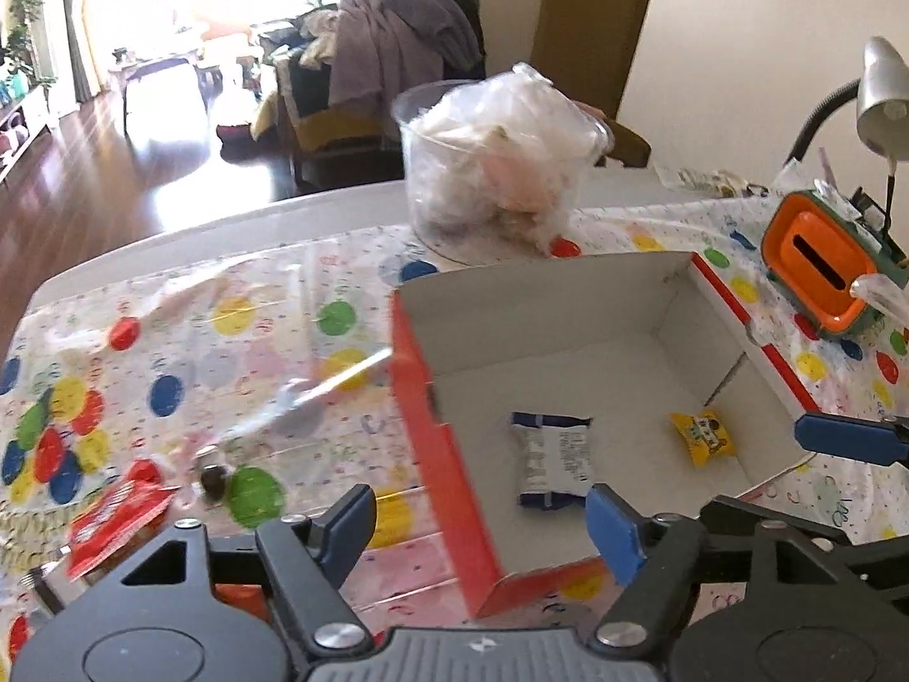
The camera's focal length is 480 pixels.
(1) Which way should the small dark round sweet at pixel (214, 478) slide to get closer to the centre of the photo, right or left?
Solution: Right.
(2) As a diptych made by cutting this image in two, which panel shows the small dark round sweet at pixel (214, 478), right or left?
Solution: Left.
(3) Suppose the red crinkled snack wrapper is dragged straight away from the small yellow wrapped sweet at pixel (703, 439). Which way does it move in the camera's view, right or left?
Solution: Left.
(4) Towing the red crinkled snack wrapper and the small yellow wrapped sweet at pixel (703, 439) away from the lens together, is the small yellow wrapped sweet at pixel (703, 439) the trailing one?
Solution: No.
(5) In image pixels, stepping by dx = x of the red crinkled snack wrapper minus x of the blue-and-white foil snack packet at pixel (555, 458) moves you which way, left or right?
Solution: Left.
